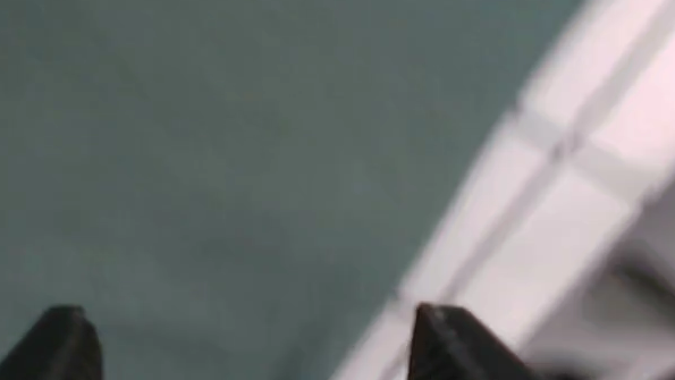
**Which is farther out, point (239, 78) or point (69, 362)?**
I'd go with point (239, 78).

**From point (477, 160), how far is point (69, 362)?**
Close to 12.6cm.

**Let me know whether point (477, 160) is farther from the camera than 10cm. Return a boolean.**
true

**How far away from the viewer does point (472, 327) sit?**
Roughly 11.2cm.

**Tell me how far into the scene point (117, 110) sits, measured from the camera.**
Around 19.1cm.

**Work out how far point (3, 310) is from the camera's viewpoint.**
Estimated at 19.8cm.

